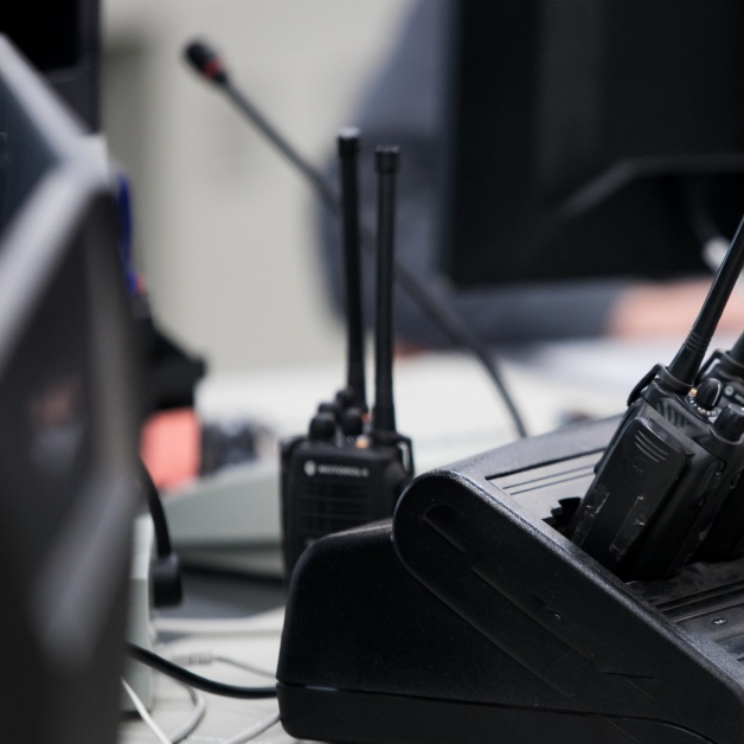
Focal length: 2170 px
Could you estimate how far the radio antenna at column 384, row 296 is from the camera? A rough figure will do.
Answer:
125cm
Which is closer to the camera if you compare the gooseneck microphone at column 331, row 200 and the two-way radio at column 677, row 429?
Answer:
the two-way radio
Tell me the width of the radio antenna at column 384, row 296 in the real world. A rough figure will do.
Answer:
1cm
